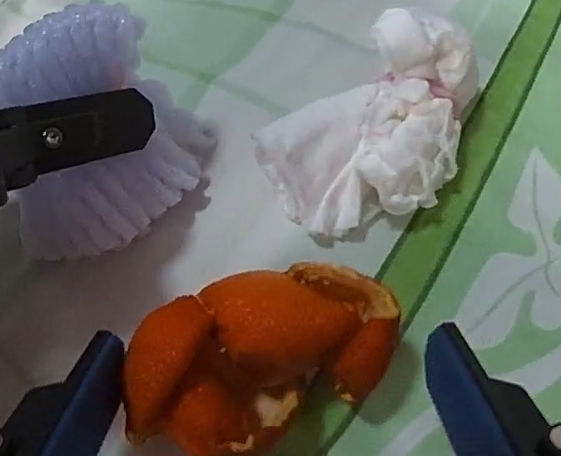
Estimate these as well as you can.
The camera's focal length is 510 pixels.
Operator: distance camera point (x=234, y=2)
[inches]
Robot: Its depth is about 8.9in.
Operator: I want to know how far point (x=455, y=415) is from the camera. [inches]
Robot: Roughly 3.8in from the viewpoint.
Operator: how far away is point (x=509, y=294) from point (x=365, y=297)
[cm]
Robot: I get 5.0cm.
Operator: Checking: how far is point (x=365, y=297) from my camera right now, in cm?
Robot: The camera is 12.0cm from point (x=365, y=297).
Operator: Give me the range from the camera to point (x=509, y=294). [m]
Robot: About 0.138m.
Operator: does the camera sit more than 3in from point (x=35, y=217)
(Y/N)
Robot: Y.
